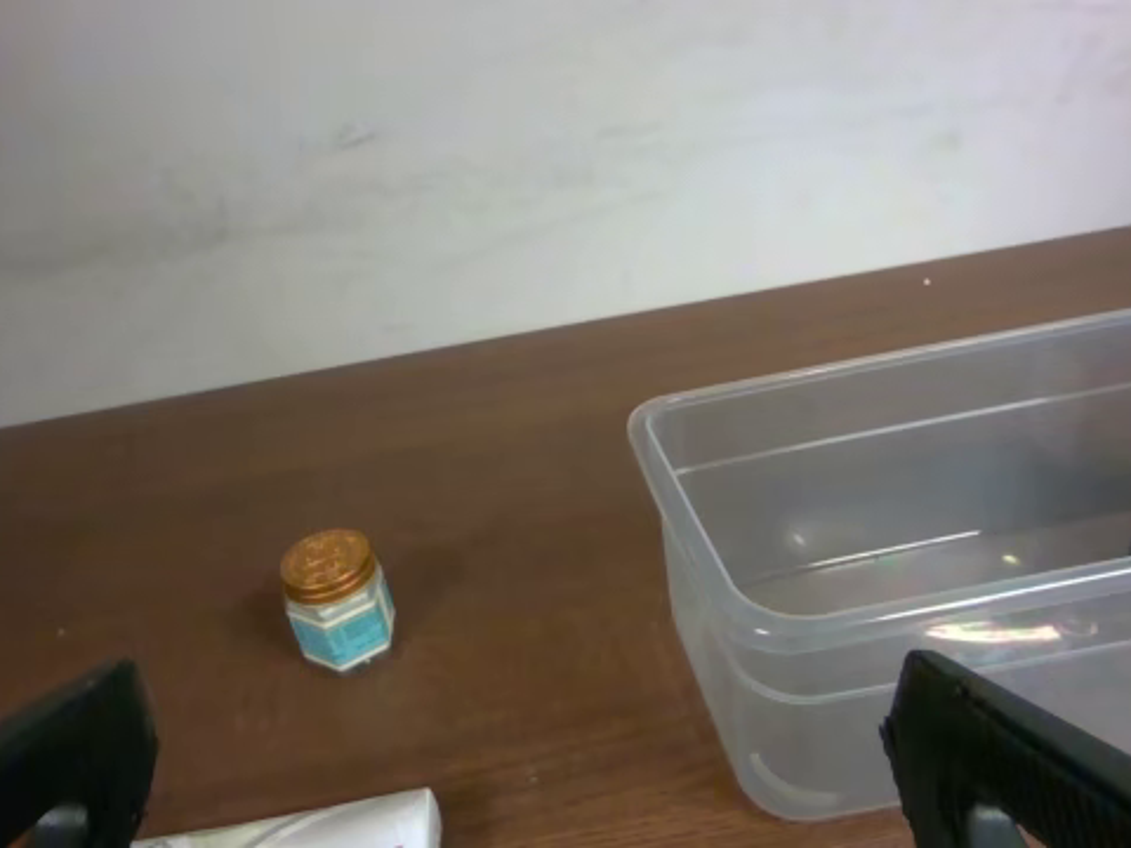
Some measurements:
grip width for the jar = 1.6 inches
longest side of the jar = 2.3 inches
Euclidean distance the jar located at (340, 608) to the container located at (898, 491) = 9.6 inches
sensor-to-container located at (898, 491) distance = 13.1 inches
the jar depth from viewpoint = 12.4 inches
